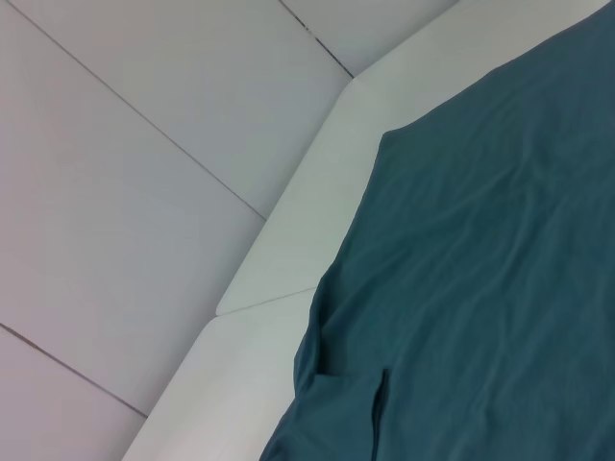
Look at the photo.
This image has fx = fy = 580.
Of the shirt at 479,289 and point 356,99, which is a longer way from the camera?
point 356,99
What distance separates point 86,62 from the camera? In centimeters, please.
around 92.0 centimeters
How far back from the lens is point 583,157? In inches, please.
around 18.1 inches
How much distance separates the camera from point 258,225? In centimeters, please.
around 105.2 centimeters
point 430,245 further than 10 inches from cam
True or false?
true
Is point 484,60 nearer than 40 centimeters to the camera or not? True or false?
false
